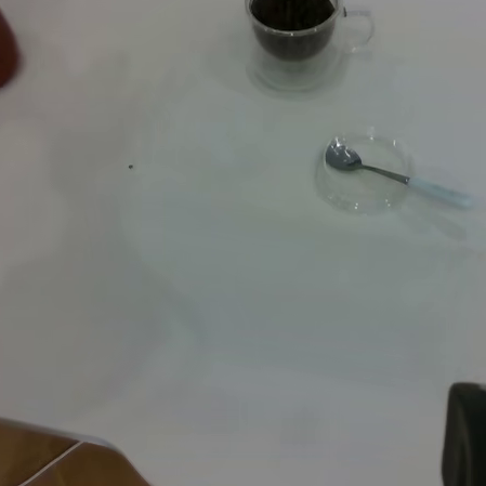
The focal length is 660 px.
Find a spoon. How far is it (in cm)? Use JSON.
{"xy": [341, 157], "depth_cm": 58.9}
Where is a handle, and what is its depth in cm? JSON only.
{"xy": [451, 197], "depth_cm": 56.4}
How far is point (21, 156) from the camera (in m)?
0.60
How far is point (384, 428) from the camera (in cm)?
46.7
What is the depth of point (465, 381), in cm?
48.3
